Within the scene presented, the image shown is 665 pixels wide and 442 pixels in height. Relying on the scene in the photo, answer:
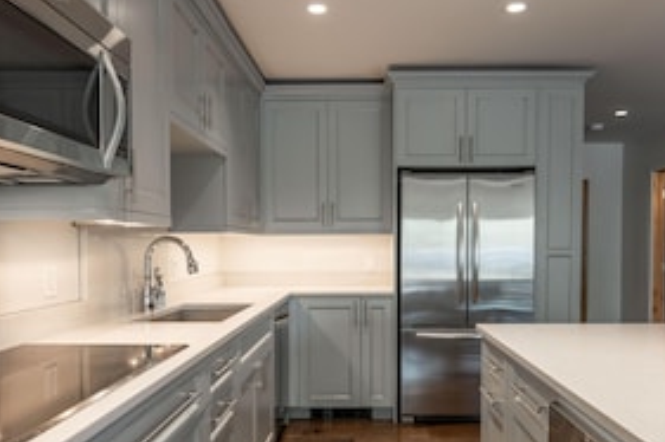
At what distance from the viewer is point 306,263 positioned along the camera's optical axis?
495 centimetres

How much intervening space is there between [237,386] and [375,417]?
210 centimetres

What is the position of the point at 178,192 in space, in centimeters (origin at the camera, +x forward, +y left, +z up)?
(375, 88, 14)

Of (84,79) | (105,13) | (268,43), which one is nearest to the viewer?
(84,79)

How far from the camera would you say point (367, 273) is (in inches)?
195

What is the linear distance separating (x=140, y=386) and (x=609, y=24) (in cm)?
321

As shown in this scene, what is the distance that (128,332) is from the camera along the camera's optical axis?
225cm

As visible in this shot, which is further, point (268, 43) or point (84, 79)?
point (268, 43)

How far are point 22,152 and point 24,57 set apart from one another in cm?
20

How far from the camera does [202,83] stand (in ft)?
10.4

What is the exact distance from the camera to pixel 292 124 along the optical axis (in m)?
4.70

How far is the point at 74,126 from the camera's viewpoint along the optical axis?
158 centimetres

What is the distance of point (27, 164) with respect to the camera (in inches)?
59.3

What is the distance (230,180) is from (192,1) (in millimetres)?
1104

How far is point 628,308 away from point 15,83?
6.99 meters

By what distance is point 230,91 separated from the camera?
383 cm

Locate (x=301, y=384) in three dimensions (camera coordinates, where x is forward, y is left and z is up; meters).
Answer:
(4.28, 0.20, -1.14)

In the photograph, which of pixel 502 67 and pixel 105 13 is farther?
pixel 502 67

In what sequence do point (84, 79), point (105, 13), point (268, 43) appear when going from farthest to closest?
point (268, 43)
point (105, 13)
point (84, 79)

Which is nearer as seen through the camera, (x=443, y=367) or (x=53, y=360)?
(x=53, y=360)

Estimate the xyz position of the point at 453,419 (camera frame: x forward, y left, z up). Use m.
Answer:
(4.20, -0.84, -1.38)

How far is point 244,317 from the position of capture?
8.89 feet

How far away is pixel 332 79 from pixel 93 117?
123 inches
